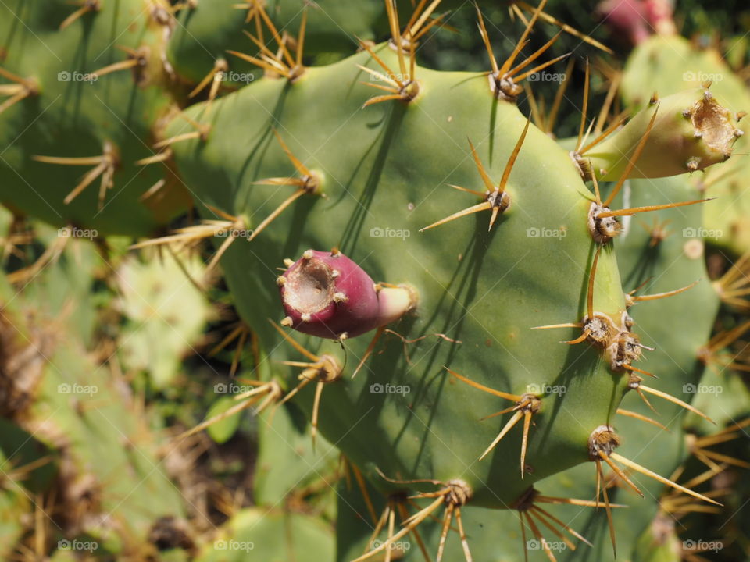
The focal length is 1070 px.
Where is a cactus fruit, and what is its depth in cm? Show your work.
Location: (667, 136)
Opposite edges: (580, 163), (733, 118)
Size in pixels = sqrt((733 - 580)^2 + (163 - 118)^2) = 159 px
Actual size: about 6.2 cm
Depth = focal length * actual size / size in pixels = 1070 * 6.2 / 159 = 41.7 cm
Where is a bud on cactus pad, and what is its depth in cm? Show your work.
Location: (338, 297)
Opposite edges: (279, 286), (410, 309)
Size in pixels = sqrt((410 - 279)^2 + (309 - 286)^2) = 133 px
Actual size: about 4.9 cm
Depth = focal length * actual size / size in pixels = 1070 * 4.9 / 133 = 39.4 cm
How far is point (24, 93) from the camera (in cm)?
56.4
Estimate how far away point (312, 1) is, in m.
0.52
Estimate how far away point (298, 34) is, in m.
0.53
